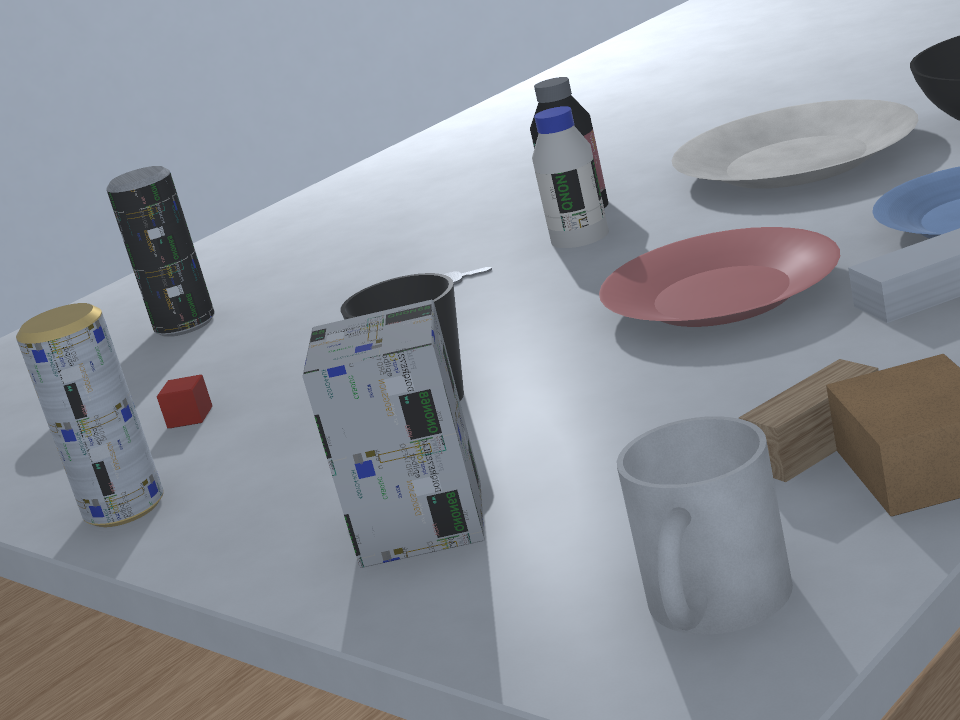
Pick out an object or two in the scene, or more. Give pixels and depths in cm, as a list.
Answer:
- plate (795,143): 138.6 cm
- box (902,432): 76.9 cm

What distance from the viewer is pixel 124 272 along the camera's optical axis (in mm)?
4477

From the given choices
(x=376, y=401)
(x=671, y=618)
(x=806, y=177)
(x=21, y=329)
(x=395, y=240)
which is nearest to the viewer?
(x=671, y=618)

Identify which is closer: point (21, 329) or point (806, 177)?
point (21, 329)

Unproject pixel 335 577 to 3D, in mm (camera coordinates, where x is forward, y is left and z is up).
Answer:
(856, 79, -118)

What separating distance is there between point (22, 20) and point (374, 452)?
3702 millimetres

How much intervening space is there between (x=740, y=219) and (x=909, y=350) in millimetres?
317

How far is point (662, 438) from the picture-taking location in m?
0.754

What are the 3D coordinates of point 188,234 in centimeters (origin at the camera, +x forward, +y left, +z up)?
(129.4, 24.0, 10.3)

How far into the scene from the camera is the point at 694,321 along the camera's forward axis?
3.442ft

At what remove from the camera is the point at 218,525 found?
0.951m

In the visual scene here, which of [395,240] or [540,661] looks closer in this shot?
[540,661]

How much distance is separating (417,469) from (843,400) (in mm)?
226

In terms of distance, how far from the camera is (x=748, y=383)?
3.154 feet

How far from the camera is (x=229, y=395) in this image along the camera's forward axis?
45.25 inches

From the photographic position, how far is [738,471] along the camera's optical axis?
695mm

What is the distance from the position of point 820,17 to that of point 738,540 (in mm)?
1267

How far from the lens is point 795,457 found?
83.8 centimetres
